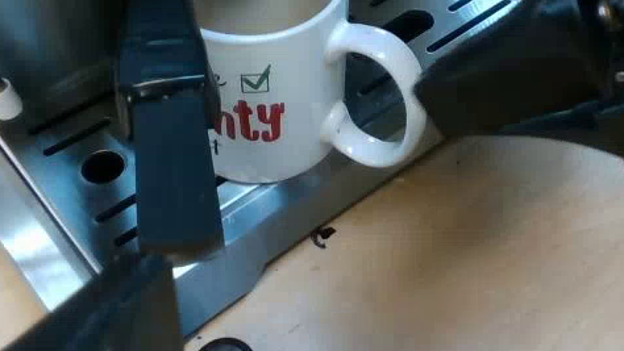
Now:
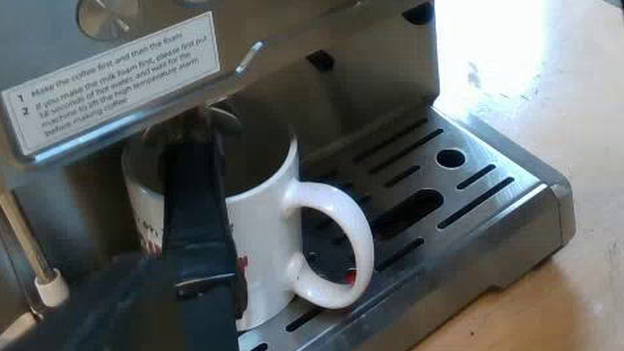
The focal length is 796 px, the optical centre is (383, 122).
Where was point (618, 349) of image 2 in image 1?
[608, 178]
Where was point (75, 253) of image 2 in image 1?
[29, 64]
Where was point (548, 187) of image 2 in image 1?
hidden
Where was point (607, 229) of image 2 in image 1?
hidden
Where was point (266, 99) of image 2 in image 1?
out of view
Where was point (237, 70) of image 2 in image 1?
out of view
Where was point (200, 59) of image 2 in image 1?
out of view
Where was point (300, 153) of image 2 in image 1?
out of view
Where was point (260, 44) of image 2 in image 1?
out of view
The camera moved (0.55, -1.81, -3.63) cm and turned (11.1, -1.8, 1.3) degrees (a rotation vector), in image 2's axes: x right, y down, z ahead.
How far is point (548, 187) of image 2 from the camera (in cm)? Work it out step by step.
Same point in image 1: hidden, so can't triangulate
Depth by eye ≈ 49.6 cm
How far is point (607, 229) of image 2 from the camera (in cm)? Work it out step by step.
Same point in image 1: hidden, so can't triangulate
Depth by eye ≈ 55.0 cm
